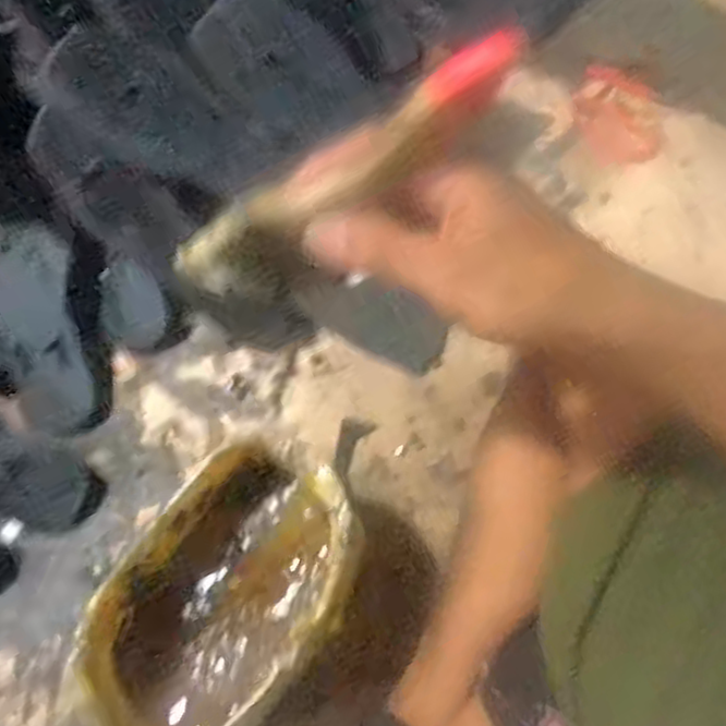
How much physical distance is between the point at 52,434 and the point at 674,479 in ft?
1.561

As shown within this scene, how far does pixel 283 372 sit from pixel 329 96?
237 millimetres

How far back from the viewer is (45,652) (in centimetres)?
59.5

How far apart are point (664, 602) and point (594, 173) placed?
1.283 ft

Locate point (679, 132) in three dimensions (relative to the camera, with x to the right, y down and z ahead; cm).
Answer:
(29.6, -21.5, 69.1)

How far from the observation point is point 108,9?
56.7cm

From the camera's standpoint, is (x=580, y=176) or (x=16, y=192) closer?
(x=16, y=192)

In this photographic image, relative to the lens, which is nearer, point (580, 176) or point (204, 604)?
point (204, 604)

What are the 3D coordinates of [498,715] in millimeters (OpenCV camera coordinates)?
(84, 214, 475)

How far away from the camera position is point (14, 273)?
2.023 feet

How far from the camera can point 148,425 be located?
2.135ft

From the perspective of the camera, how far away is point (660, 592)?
0.432m

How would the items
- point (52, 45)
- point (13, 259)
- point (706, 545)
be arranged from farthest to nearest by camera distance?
point (13, 259) → point (52, 45) → point (706, 545)

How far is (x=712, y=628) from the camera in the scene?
41.5 centimetres

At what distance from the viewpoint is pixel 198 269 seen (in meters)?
0.335

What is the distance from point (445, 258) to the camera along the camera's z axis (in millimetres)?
308

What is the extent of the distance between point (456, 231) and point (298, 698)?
1.321ft

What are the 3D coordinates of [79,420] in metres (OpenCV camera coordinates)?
(-0.230, 0.046, 0.644)

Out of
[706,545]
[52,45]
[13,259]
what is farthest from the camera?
[13,259]

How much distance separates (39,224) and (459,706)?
0.467m

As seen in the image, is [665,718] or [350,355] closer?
[665,718]

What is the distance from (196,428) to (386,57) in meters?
0.365

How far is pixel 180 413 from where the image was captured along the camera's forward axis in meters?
0.654
